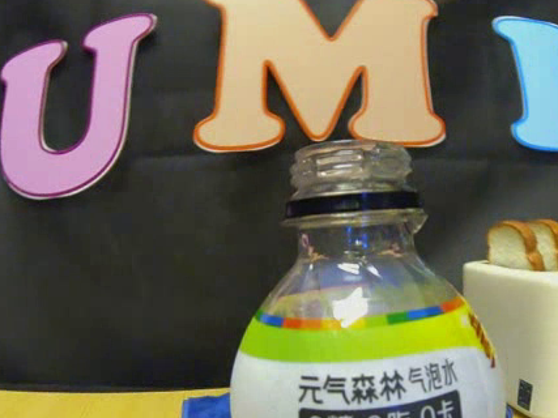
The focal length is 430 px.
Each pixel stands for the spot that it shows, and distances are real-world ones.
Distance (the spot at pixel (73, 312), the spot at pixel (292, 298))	66.5 centimetres.
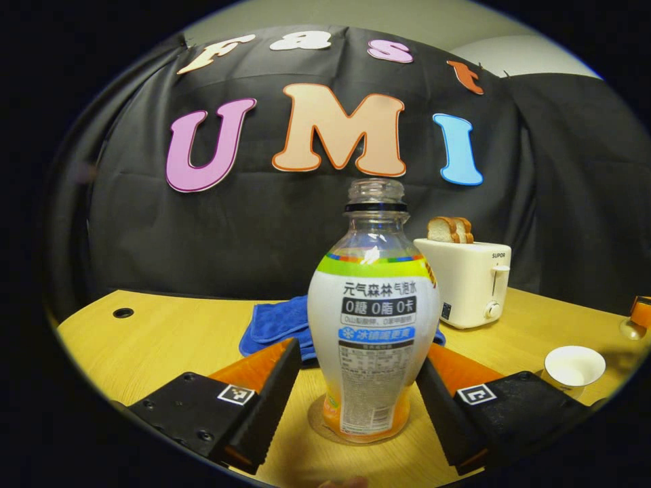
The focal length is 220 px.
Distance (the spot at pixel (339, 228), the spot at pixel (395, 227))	54.6 centimetres.
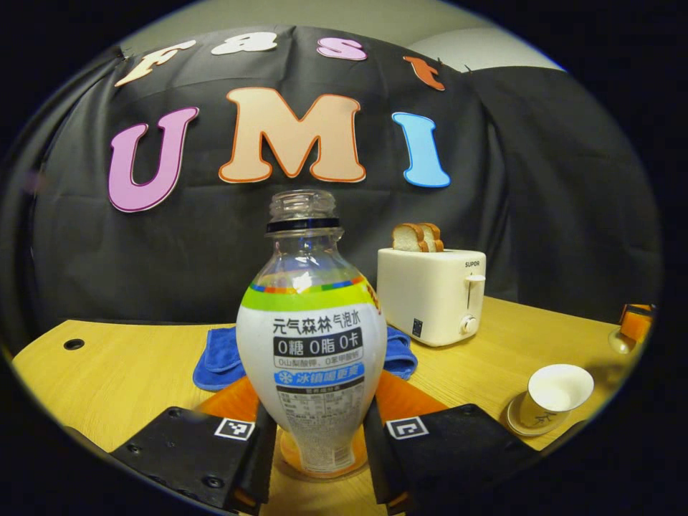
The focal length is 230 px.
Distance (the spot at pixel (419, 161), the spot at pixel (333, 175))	31.4 centimetres.
